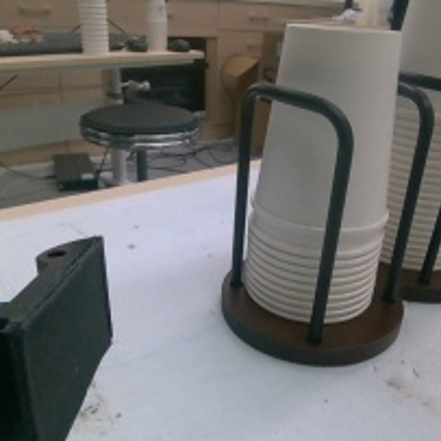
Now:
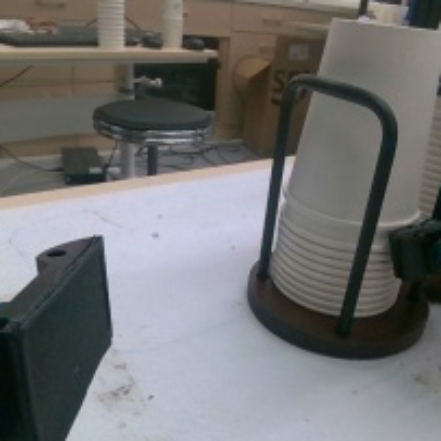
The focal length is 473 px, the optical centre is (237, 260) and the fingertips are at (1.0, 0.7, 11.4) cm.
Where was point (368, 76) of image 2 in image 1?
[324, 81]
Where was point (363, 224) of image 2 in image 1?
[327, 231]
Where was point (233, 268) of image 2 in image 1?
[208, 277]
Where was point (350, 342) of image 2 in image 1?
[322, 349]
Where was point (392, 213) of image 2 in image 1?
[359, 217]
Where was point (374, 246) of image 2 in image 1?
[339, 252]
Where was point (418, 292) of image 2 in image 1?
[392, 294]
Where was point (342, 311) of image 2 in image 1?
[312, 318]
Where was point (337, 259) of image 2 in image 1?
[302, 266]
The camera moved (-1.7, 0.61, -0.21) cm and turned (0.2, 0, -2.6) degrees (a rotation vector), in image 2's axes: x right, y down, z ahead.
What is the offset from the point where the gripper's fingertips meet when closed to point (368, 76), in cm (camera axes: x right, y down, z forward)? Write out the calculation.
Same point in image 1: (324, 81)
Lens distortion: small
Corrected for the turn = (324, 81) rotated by (-0.2, 0, 2.6) degrees = (332, 87)
Parallax in x = 332 - 368 = -36 px
Pixels from centre = 332 - 237 = 95 px
Depth = (focal length * move right - pixels from centre * move ahead) / parallax = (473 * (-1.7) - 95 * (-0.21)) / (-36) = (-804.1 - (-19.95)) / (-36) = -784.15 / (-36) = 21.8 cm
Right of the camera = (x - centre x) * depth / focal length = (368 - 237) * 21.8 / 473 = 6.0 cm
Down from the camera = (y - centre y) * depth / focal length = (76 - 260) * 21.8 / 473 = -8.5 cm
Offset = (right, down, depth) - fingertips = (6.0, -8.5, 21.8) - (1.0, 0.7, 11.4) = (5.0, -9.2, 10.4) cm
If I closed now, would that point be between the fingertips? no
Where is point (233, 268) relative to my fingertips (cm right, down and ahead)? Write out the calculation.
Same point in image 1: (208, 277)
Lens distortion: small
Corrected for the turn = (208, 277) rotated by (-0.2, 0, 2.6) degrees = (207, 277)
Parallax in x = 207 - 233 = -26 px
Pixels from centre = 207 - 237 = -30 px
Depth = (focal length * move right - pixels from centre * move ahead) / parallax = (473 * (-1.7) - (-30) * (-0.21)) / (-26) = (-804.1 - 6.3) / (-26) = -810.4 / (-26) = 31.2 cm
Right of the camera = (x - centre x) * depth / focal length = (233 - 237) * 31.2 / 473 = -0.3 cm
Down from the camera = (y - centre y) * depth / focal length = (268 - 260) * 31.2 / 473 = 0.5 cm
Offset = (right, down, depth) - fingertips = (-0.3, 0.5, 31.2) - (1.0, 0.7, 11.4) = (-1.3, -0.2, 19.8) cm
If I closed now, would that point be between the fingertips? no
